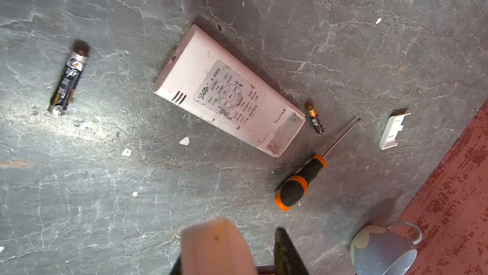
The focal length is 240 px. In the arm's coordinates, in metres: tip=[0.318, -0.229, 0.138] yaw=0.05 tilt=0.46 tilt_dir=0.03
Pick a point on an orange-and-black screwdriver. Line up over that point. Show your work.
Orange-and-black screwdriver: at (297, 185)
Spot straight below the gripper: (165, 102)
Offset right in the picture ≈ 0.137 m
Offset up in the picture ≈ -0.127 m
Picture right, in the arm's axes = (cos(yaw), sin(yaw)) = (cos(0.05), sin(0.05)) = (0.999, 0.050)
Picture up, in the arm's axes = (-sin(yaw), cos(yaw)) = (-0.050, 0.999)
Move = offset right · picture right + offset up · picture up = 0.137 · (0.999, 0.050) + (-0.127) · (-0.050, 0.999) = (0.143, -0.120) m
Goal = tip + move = (0.318, -0.229) + (0.143, -0.120) = (0.461, -0.349) m
Distance to move = √(0.143² + (-0.120)²) = 0.187 m
Already lined up (within 0.02 m)? 0.187 ≥ 0.02, so no
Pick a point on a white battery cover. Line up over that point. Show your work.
White battery cover: at (392, 130)
Spot straight below the gripper: (165, 102)
Offset right in the picture ≈ 0.331 m
Offset up in the picture ≈ -0.116 m
Picture right, in the arm's axes = (cos(yaw), sin(yaw)) = (cos(0.05), sin(0.05)) = (0.999, 0.050)
Picture up, in the arm's axes = (-sin(yaw), cos(yaw)) = (-0.050, 0.999)
Move = offset right · picture right + offset up · picture up = 0.331 · (0.999, 0.050) + (-0.116) · (-0.050, 0.999) = (0.336, -0.099) m
Goal = tip + move = (0.318, -0.229) + (0.336, -0.099) = (0.654, -0.328) m
Distance to move = √(0.336² + (-0.099)²) = 0.350 m
Already lined up (within 0.02 m)? 0.350 ≥ 0.02, so no
